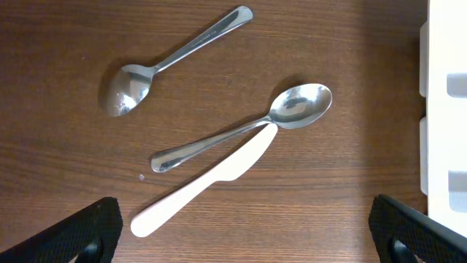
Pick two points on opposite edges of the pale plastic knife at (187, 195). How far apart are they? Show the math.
Real span ≈ 17.2 cm
Edge pixels: (133, 233), (274, 136)
Span in pixels = sqrt((274 - 133)^2 + (233 - 136)^2) = 171 px
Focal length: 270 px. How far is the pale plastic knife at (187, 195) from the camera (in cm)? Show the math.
Depth = focal length * real span / span in pixels = 270 * 17.2 / 171 = 27.2 cm
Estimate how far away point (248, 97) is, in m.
0.28
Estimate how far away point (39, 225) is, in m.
0.26
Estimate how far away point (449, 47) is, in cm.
29.2
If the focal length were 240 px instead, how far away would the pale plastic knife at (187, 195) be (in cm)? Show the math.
Depth = focal length * real span / span in pixels = 240 * 17.2 / 171 = 24.1 cm
